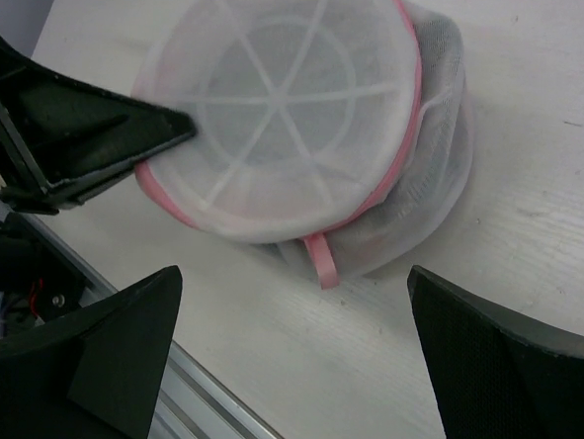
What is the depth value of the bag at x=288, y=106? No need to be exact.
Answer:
About 0.21 m from the camera.
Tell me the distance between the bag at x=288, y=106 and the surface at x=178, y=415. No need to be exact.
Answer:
Around 0.28 m.
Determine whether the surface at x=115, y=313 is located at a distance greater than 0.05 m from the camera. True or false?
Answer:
true
